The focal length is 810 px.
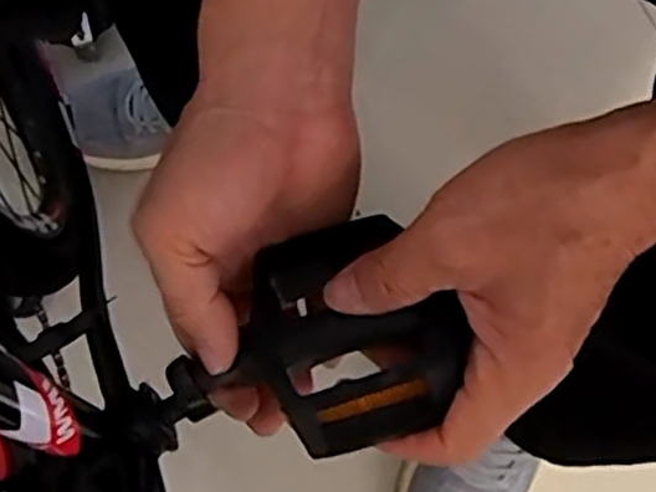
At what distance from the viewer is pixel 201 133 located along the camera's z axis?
30.0cm

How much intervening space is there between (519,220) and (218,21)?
0.435 ft

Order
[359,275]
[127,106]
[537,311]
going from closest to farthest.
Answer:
[537,311] < [359,275] < [127,106]

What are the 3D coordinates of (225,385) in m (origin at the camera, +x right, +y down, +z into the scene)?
(-0.044, 0.058, 0.344)

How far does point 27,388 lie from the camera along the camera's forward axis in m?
0.36

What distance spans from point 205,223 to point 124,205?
577mm

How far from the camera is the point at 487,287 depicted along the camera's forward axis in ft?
0.98

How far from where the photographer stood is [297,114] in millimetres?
311

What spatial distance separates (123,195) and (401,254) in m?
0.60

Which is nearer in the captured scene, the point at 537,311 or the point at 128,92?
the point at 537,311

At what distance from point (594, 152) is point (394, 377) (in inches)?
4.30

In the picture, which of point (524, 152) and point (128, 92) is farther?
point (128, 92)

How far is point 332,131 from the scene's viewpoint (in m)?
0.32

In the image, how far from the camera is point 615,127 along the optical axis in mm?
291

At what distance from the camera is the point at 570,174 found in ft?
0.94

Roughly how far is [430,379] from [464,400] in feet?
0.05

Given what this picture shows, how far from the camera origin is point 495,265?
291 millimetres

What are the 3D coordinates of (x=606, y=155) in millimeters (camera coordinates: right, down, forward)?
(93, -31, 286)

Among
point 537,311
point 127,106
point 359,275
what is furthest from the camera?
point 127,106

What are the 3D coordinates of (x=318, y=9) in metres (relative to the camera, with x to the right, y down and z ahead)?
(-0.004, -0.091, 0.306)

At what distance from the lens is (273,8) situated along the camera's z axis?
300 mm

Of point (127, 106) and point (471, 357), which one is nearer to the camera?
point (471, 357)

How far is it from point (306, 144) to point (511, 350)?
10.6 cm
